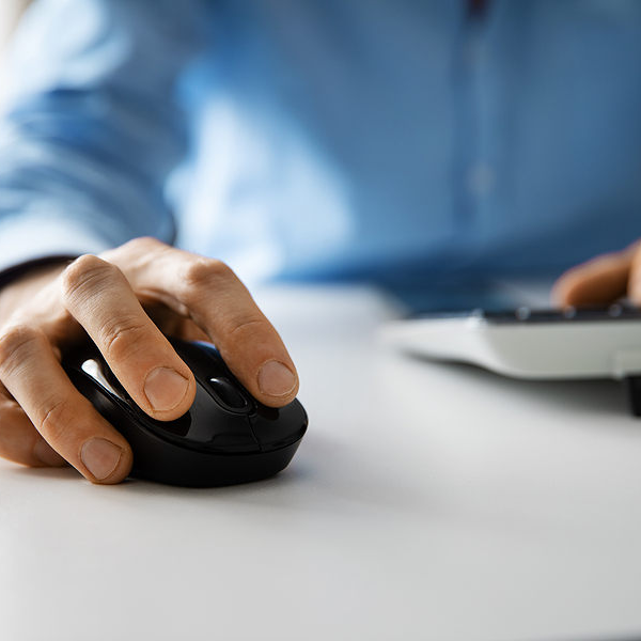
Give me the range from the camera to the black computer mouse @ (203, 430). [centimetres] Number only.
27.0
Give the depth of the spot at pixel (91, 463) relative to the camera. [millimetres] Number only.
277
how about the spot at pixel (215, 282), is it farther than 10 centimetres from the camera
Yes.
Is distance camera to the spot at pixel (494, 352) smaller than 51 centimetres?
Yes.
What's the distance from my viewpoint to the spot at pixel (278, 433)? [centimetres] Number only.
27.6
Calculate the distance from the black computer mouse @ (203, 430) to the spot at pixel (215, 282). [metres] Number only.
0.055
